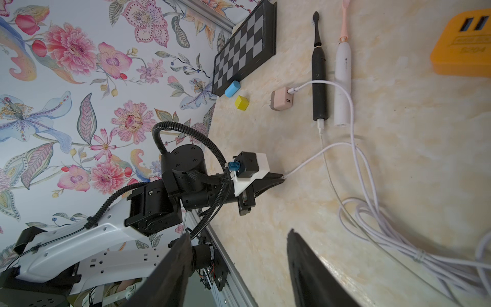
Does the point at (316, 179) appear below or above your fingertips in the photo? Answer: Above
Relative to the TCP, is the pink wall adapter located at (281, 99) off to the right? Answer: Yes
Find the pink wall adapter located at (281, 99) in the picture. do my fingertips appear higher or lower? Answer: Lower
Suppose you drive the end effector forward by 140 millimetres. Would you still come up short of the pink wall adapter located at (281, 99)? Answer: Yes
